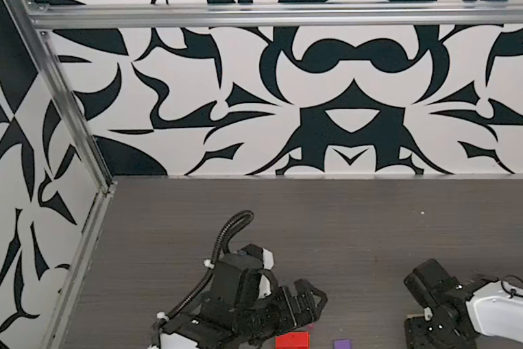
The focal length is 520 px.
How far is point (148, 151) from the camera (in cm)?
121.7
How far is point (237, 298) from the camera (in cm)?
67.9
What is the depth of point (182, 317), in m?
0.65
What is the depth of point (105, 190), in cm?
125.5
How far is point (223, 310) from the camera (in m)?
0.67
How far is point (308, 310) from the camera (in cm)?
77.0
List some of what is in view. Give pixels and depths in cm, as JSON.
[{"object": "red rectangular block", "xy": [298, 340], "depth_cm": 93.7}]
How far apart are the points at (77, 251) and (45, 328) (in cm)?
19.7
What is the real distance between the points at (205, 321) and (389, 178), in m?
0.73
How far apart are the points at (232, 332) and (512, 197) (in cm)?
85.2
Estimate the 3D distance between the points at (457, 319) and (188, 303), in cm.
36.2
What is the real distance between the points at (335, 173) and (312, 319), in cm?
57.4
